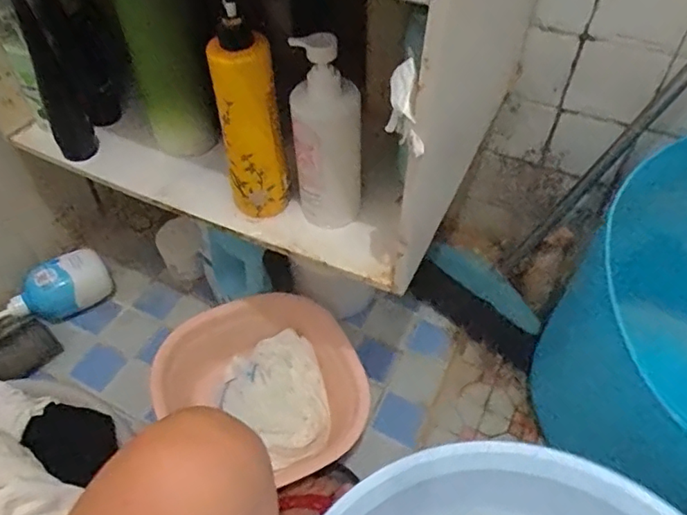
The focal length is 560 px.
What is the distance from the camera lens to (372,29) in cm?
68.4

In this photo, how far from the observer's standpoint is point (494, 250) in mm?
1074

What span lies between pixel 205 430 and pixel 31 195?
0.683 m

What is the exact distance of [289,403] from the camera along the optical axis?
790 mm

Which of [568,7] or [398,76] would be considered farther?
[568,7]

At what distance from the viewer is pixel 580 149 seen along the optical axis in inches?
34.35

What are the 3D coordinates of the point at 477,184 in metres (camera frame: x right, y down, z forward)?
(0.241, -0.132, 1.016)

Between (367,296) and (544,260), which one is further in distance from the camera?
(367,296)

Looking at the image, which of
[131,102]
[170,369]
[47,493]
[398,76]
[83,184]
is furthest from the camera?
[83,184]

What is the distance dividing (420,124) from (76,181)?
67.5 cm

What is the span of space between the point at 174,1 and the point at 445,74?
0.320m

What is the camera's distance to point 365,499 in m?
0.472

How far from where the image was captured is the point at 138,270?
998 millimetres

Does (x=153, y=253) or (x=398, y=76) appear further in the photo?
(x=153, y=253)

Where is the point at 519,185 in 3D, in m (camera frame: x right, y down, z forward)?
(0.299, -0.123, 0.961)

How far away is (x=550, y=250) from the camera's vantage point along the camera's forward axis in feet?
2.796

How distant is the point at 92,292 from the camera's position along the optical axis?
3.012 feet

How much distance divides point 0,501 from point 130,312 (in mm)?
473

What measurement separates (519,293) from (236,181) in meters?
0.512

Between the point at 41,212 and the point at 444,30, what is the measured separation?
77.8 cm

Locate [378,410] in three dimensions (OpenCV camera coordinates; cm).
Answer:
(5.4, 23.7, 86.9)

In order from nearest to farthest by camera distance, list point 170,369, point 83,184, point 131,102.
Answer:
point 131,102 → point 170,369 → point 83,184

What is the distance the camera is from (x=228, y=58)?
18.56 inches
